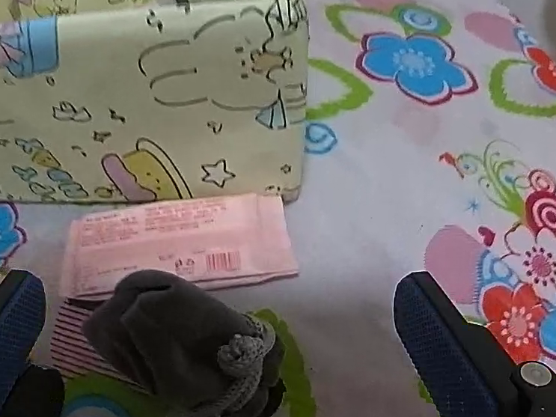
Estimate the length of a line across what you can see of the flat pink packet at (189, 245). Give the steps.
Actual span ≈ 9.4 cm
Opposite edges: (63, 257), (289, 236)
Apparent span = √((289 − 63)² + (257 − 236)²) = 227 px
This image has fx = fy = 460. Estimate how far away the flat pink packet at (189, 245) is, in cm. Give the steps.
Distance from the camera = focal length × actual span / apparent span = 460 × 9.4 / 227 = 19.0 cm
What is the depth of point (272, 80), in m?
0.157
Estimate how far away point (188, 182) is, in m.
0.194
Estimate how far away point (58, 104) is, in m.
0.165
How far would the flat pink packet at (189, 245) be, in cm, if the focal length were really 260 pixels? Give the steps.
Distance from the camera = focal length × actual span / apparent span = 260 × 9.4 / 227 = 10.8 cm
